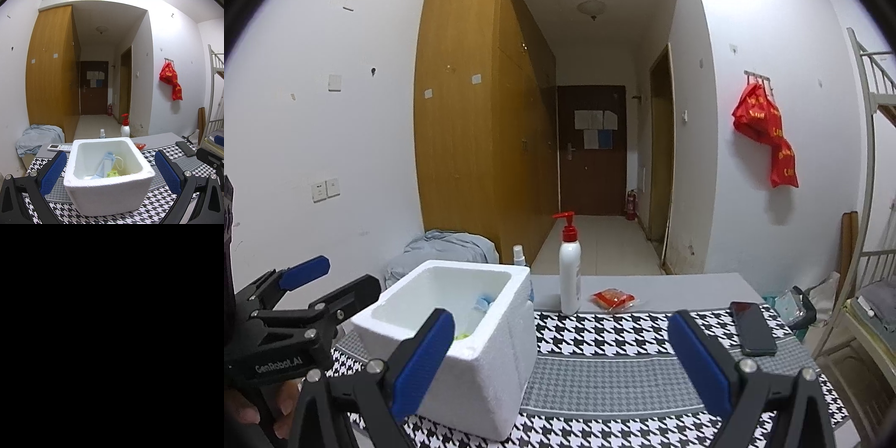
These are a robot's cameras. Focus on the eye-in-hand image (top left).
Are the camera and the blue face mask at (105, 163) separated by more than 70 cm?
no
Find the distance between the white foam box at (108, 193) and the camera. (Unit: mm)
around 154 mm
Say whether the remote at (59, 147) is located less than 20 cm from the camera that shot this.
no
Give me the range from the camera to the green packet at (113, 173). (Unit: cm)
around 25.2 cm
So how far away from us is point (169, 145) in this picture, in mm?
around 558 mm
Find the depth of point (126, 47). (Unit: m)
around 2.295 m
